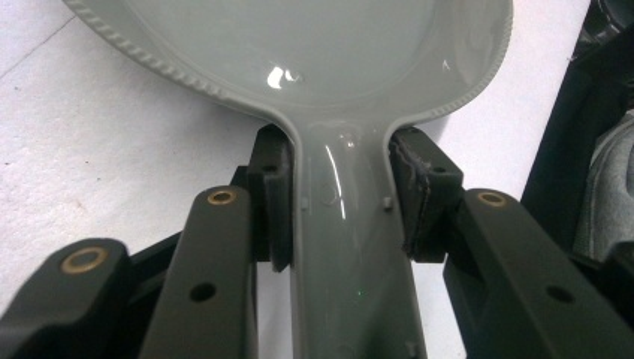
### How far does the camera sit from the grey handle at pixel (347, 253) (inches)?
3.3 in

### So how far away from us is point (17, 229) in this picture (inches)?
3.8 in

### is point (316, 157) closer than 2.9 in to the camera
No

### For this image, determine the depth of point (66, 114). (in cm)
10.7 cm

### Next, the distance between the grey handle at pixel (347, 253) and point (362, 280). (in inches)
0.3 in

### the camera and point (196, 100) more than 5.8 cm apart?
Yes

